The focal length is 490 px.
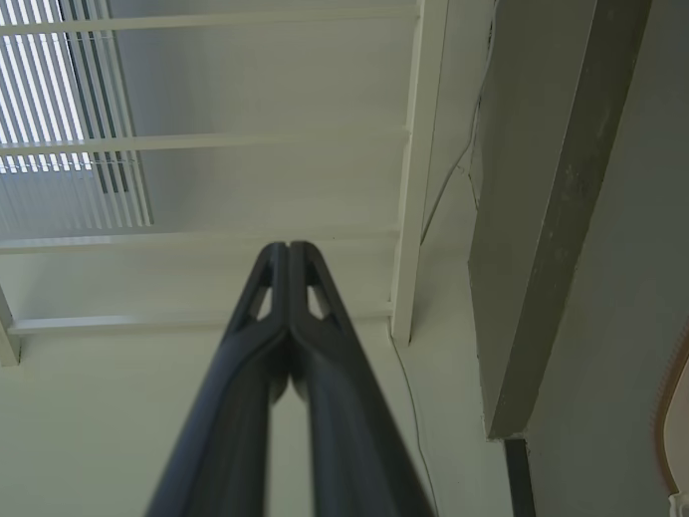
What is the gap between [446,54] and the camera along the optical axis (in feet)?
3.133

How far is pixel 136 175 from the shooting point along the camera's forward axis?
0.967 metres

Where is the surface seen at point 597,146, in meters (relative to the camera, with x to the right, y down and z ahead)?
(0.354, -0.159, 0.725)

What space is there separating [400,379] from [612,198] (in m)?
0.530

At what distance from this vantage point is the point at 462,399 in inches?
42.10

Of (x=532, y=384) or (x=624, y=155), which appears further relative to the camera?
(x=532, y=384)

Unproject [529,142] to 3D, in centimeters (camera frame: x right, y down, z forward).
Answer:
(29.3, -18.6, 81.3)

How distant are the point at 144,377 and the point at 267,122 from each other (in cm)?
60.7

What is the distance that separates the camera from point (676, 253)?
637 millimetres

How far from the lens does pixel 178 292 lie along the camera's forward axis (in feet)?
3.436

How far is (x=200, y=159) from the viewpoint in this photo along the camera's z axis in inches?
40.26

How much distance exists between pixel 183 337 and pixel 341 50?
0.690 m

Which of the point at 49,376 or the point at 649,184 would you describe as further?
the point at 49,376

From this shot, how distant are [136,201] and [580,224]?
848 mm

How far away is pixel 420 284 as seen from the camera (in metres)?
1.102

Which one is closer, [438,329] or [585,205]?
[585,205]

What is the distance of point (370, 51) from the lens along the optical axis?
37.93 inches

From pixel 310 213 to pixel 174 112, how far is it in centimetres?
37.5

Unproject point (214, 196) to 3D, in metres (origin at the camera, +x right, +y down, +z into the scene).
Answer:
(-0.295, -0.139, 1.071)

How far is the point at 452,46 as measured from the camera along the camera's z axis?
3.112ft

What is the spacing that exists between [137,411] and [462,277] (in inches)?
29.63
